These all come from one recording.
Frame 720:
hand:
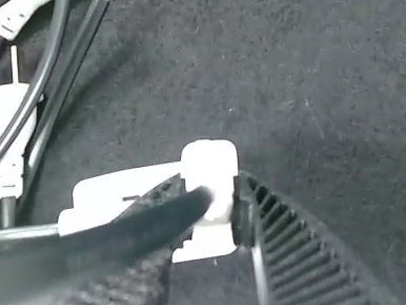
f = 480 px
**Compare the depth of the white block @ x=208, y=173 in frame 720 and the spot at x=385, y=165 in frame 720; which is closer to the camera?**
white block @ x=208, y=173 in frame 720

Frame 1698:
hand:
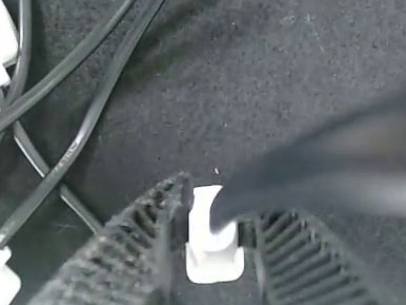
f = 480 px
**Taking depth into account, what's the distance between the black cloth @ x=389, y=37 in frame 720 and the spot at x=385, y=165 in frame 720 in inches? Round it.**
2

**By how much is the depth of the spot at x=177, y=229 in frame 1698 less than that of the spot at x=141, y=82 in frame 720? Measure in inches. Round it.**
2

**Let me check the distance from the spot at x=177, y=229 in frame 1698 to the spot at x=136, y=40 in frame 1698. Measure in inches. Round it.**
3

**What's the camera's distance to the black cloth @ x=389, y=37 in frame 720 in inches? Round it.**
6

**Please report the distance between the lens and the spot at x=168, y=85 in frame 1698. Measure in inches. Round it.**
7

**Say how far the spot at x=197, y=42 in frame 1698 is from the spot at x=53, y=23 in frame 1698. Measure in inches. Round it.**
2

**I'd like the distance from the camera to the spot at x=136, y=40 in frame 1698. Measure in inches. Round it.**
7

